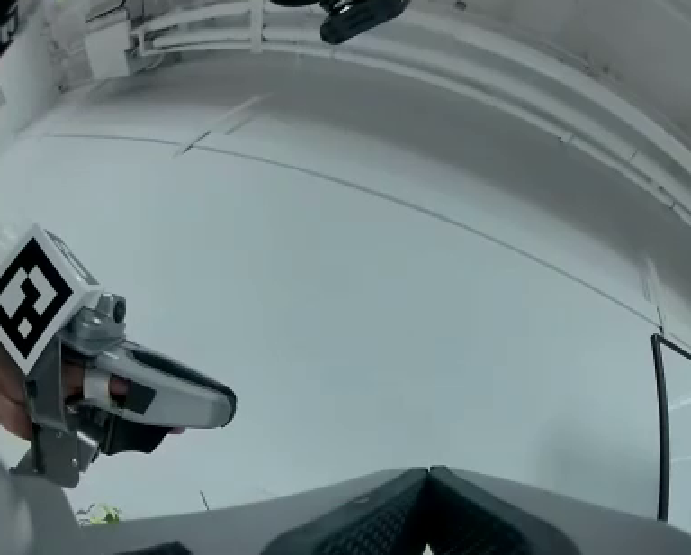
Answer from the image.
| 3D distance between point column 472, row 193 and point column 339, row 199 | 0.566m. |
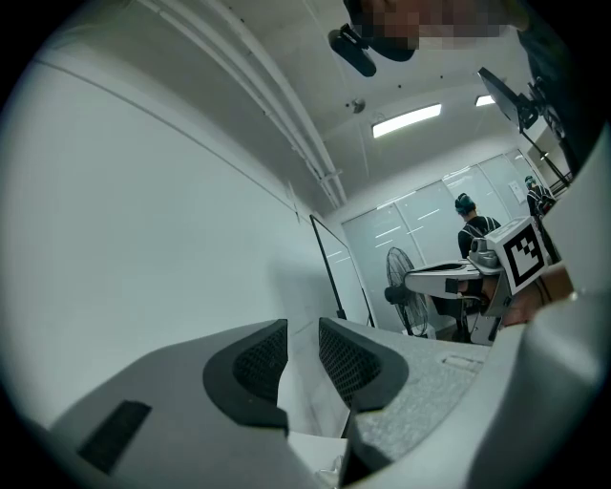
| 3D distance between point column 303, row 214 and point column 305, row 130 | 0.985m. |
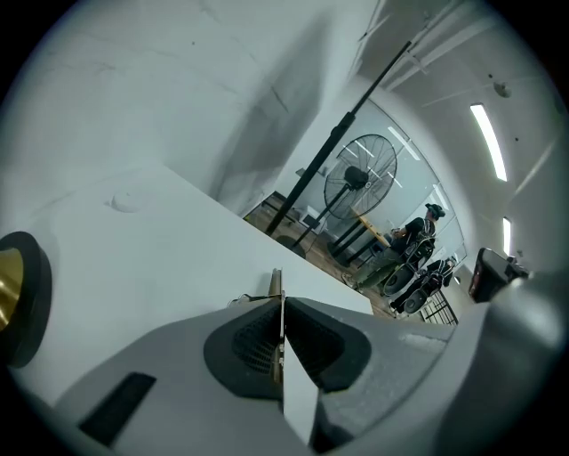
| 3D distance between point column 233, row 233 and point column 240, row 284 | 0.084m. |
